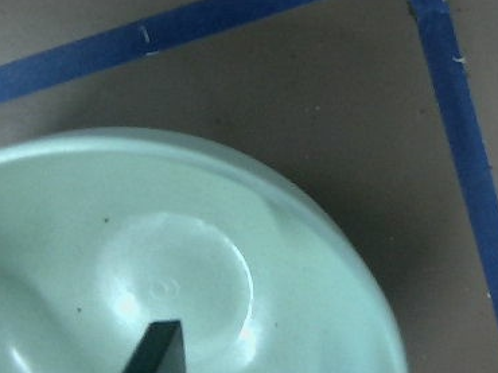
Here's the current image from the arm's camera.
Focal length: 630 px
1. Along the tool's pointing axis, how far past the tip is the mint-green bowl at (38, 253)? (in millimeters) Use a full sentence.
The forward offset of the mint-green bowl at (38, 253) from the gripper's fingertips along the tool axis is 26mm.
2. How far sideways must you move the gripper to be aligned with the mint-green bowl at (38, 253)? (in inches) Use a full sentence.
Taken left-right from the claw, the mint-green bowl at (38, 253) is located 3.8in to the left.
